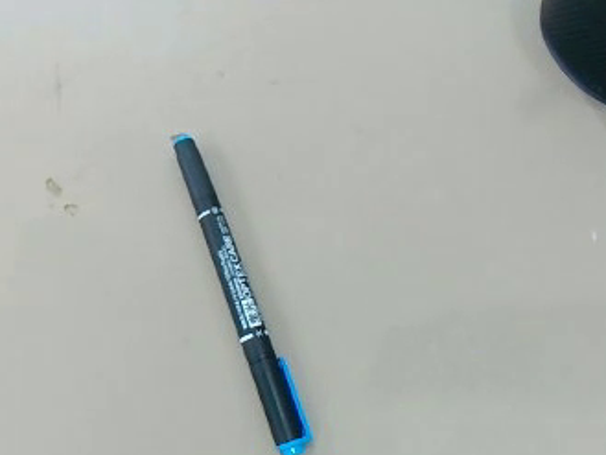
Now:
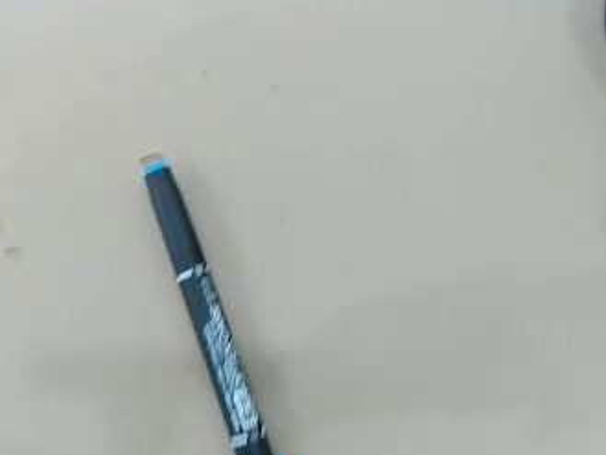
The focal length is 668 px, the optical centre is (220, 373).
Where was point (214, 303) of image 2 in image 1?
[226, 234]
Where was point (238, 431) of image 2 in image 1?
[245, 331]
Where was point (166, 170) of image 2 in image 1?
[190, 140]
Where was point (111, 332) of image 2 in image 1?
[146, 265]
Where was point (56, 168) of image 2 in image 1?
[107, 145]
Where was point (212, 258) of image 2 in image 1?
[228, 208]
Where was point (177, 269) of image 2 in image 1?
[198, 211]
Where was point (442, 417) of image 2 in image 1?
[417, 329]
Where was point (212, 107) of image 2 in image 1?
[229, 99]
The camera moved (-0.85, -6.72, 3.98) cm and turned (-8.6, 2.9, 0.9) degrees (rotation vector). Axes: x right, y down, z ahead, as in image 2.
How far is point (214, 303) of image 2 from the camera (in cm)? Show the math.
Match in image 1: (226, 234)
Lens distortion: small
Without the rotation = (226, 234) rotated by (8.6, -2.9, -0.9) degrees = (189, 125)
Shift in y = 125 - 303 = -178 px
Pixels from centre = 125 - 373 = -248 px
Depth = (focal length × move down - pixels from centre × move ahead) / shift = (668 × (-6.72) - (-248) × 3.98) / (-178) = (-4488.96 - (-987.04)) / (-178) = -3501.92 / (-178) = 19.7 cm
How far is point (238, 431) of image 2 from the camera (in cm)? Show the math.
Match in image 1: (245, 331)
Lens distortion: small
Without the rotation = (245, 331) rotated by (8.6, -2.9, -0.9) degrees = (210, 229)
Shift in y = 229 - 431 = -202 px
Pixels from centre = 229 - 373 = -144 px
Depth = (focal length × move down - pixels from centre × move ahead) / shift = (668 × (-6.72) - (-144) × 3.98) / (-202) = (-4488.96 - (-573.12)) / (-202) = -3915.84 / (-202) = 19.4 cm
